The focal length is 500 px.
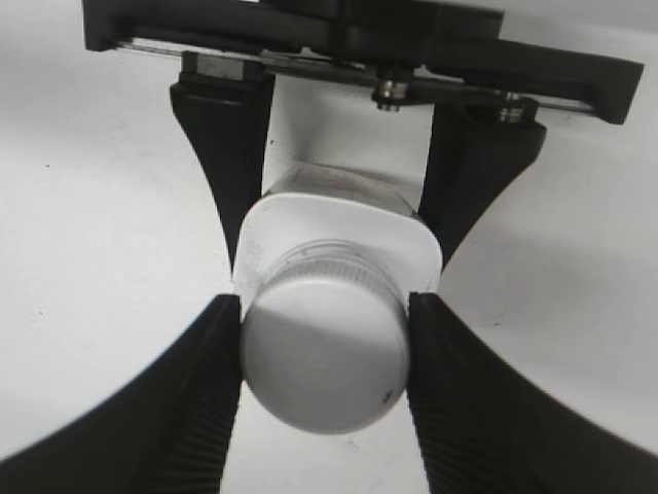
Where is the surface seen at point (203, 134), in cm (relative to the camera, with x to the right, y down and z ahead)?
(-3.7, -2.7, 14.6)

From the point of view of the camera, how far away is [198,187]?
8.97 inches

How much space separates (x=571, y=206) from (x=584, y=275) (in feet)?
0.10

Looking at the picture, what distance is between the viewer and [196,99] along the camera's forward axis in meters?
0.14

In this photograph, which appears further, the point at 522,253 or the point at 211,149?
the point at 522,253

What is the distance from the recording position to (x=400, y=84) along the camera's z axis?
13.0 cm

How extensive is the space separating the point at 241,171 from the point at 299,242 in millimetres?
36

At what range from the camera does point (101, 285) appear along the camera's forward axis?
0.23 meters

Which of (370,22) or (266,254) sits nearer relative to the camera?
(370,22)

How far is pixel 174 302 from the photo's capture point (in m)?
0.24

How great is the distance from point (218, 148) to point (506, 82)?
0.09 meters

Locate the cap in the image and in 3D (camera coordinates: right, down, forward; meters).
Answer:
[323, 360], at (-0.002, 0.028, 0.108)

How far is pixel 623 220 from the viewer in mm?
225

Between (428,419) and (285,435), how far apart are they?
0.16m

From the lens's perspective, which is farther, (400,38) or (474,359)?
(400,38)

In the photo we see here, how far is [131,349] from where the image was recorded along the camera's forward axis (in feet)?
0.79

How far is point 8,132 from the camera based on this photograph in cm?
22.6

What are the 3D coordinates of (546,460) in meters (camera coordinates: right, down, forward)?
(0.026, 0.028, 0.061)
